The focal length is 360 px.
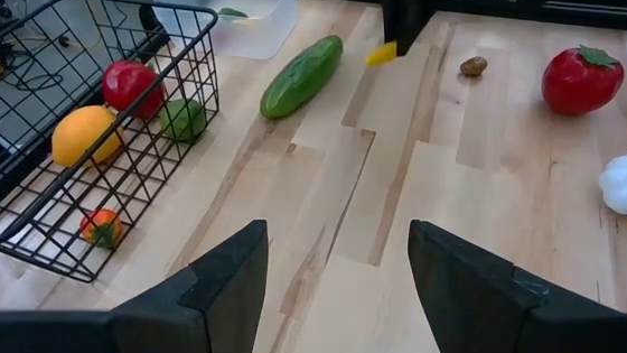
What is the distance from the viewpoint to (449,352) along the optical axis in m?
0.08

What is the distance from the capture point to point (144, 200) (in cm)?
37.5

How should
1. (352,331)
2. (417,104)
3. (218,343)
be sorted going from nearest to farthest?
(218,343) → (352,331) → (417,104)

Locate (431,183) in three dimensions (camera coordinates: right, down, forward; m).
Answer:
(0.117, 0.007, 0.363)

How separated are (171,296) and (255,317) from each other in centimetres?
3.5

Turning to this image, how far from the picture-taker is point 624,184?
0.31 metres

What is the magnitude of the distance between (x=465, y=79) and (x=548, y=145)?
12.8cm

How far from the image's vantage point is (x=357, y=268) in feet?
1.03

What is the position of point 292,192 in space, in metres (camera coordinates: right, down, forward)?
(-0.021, 0.016, 0.369)

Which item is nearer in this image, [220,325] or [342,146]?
[220,325]

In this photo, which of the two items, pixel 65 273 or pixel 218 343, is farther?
pixel 65 273

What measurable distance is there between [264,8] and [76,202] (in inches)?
17.74

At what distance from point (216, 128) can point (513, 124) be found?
339mm

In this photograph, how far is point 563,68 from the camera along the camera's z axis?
1.223 ft

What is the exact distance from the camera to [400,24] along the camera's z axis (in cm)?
35.1

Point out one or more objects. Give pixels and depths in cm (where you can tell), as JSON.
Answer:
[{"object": "tomato", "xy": [583, 79], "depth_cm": 36.1}, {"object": "cucumber", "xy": [302, 75], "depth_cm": 42.9}, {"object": "wire basket", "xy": [12, 235]}, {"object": "table", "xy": [336, 259], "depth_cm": 32.1}]

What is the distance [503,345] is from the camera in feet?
0.21

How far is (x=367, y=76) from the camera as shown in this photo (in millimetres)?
471
